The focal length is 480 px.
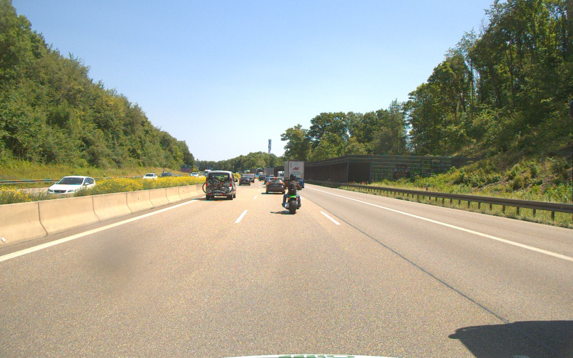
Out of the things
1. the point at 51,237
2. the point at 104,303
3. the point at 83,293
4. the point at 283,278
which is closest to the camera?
the point at 104,303

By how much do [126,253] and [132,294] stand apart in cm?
372

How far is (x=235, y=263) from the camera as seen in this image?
28.4 ft

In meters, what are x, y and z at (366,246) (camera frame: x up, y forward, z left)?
(-1.54, 10.98, -1.72)

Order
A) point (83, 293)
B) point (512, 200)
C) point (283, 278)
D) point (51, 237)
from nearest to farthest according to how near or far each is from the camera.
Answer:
point (83, 293), point (283, 278), point (51, 237), point (512, 200)

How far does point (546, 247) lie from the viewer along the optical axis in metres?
11.3

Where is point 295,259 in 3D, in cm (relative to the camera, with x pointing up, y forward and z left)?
(-150, 905, -8)

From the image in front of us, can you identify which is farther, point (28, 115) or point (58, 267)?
point (28, 115)

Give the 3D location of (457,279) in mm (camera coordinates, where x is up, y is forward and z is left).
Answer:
(-1537, 7495, -2581)

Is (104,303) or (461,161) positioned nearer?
(104,303)

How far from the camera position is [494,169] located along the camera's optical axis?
51366mm

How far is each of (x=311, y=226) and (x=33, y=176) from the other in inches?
2051

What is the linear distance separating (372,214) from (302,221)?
15.8 ft

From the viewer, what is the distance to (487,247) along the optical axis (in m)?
11.3

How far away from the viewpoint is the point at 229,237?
493 inches

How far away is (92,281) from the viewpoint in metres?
7.05

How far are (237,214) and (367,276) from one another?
41.7ft

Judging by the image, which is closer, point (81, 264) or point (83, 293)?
point (83, 293)

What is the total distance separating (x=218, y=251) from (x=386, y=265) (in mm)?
3493

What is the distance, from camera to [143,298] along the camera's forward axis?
6.10m

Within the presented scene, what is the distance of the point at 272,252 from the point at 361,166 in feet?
204

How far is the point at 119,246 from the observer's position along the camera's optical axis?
10.7m

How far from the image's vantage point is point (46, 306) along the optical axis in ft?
18.7
